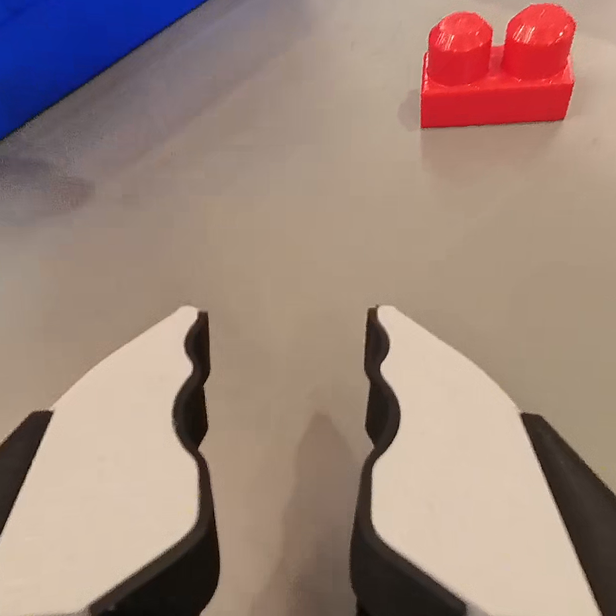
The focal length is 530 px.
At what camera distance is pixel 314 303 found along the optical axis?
220 millimetres

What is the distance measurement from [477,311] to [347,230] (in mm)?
68

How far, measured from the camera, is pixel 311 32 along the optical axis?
0.34 meters

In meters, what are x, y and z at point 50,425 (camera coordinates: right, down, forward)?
(-0.043, 0.020, 0.086)

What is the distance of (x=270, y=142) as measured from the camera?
283mm

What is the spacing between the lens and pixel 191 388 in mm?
96

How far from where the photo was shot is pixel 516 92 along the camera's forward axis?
246 millimetres

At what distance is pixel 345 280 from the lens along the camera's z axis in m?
0.22

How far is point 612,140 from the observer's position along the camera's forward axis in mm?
243

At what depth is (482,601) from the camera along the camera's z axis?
0.201 feet

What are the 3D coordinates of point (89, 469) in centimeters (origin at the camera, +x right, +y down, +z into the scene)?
(-3.3, 2.5, 7.7)

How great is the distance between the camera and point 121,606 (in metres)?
0.06

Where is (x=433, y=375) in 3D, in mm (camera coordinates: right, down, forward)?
(24, 14, 101)
